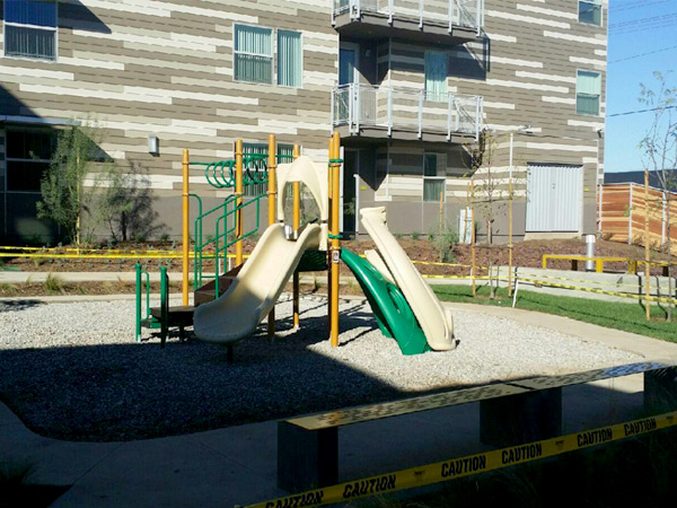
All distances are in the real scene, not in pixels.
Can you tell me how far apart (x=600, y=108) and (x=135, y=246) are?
20515 millimetres

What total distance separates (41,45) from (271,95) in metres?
6.96

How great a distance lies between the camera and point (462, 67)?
2917 cm

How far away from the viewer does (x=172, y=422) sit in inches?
279

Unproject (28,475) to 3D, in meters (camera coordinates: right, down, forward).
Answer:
(-2.09, 1.50, 5.31)

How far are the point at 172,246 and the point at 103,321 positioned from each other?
10378 millimetres

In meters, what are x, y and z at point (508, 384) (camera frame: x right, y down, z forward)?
(1.45, 1.11, 6.71)

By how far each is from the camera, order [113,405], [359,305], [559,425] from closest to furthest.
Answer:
[559,425]
[113,405]
[359,305]

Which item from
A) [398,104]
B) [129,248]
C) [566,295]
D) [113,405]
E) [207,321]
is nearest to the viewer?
[113,405]

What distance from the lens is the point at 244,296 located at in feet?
33.3

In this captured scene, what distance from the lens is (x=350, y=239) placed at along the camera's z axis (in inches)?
1029

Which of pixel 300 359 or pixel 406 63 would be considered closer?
pixel 300 359

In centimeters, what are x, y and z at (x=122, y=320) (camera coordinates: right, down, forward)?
(-356, 109, 1296)

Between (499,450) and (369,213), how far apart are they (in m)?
6.23

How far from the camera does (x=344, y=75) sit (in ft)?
90.0

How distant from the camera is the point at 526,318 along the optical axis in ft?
46.4

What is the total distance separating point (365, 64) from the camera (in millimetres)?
27719

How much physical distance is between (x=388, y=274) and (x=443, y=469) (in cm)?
645

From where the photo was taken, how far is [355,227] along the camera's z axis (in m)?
27.0

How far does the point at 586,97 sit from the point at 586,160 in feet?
8.96

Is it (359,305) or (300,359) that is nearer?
(300,359)

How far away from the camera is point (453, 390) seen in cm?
857

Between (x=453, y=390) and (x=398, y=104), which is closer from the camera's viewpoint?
(x=453, y=390)
